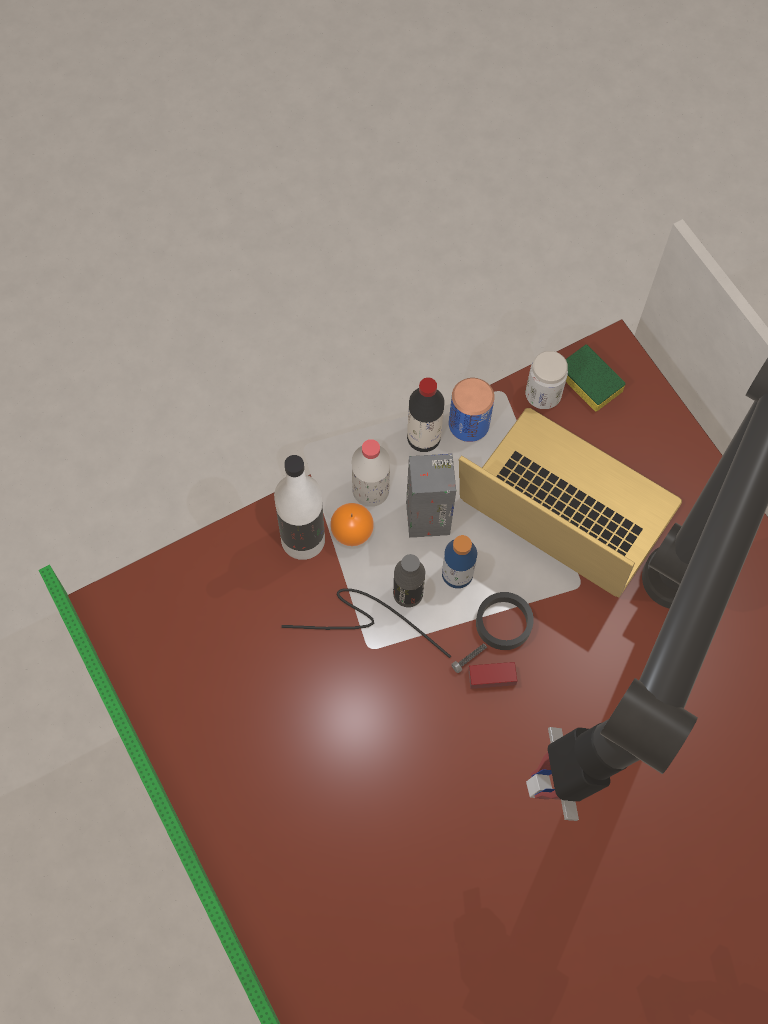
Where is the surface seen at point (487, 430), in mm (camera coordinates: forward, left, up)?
(2373, -185, 146)

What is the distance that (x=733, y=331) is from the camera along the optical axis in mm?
2266

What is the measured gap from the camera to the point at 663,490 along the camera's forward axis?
2332 millimetres

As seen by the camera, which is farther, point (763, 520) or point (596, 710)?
point (763, 520)

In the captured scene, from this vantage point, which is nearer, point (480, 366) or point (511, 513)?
point (511, 513)

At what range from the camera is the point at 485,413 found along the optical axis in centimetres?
228.9

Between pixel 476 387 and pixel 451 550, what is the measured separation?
310 millimetres

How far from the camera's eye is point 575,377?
2399 mm

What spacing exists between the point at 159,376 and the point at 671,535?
5.670ft

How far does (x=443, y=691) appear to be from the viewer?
2.194 meters

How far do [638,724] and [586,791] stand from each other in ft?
0.523

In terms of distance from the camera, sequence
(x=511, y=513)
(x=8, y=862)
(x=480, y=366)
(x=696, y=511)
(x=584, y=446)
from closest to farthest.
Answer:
(x=696, y=511) → (x=511, y=513) → (x=584, y=446) → (x=8, y=862) → (x=480, y=366)

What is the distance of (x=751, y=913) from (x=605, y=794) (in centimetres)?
28.2

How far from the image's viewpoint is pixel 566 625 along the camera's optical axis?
7.357 feet

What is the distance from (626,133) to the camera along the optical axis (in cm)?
380.5

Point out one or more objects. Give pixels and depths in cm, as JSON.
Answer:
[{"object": "block", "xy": [538, 784], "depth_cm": 182.6}]

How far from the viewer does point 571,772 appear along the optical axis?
69.00 inches

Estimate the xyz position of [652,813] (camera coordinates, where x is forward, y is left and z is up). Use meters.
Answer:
(2.117, -0.428, -0.481)
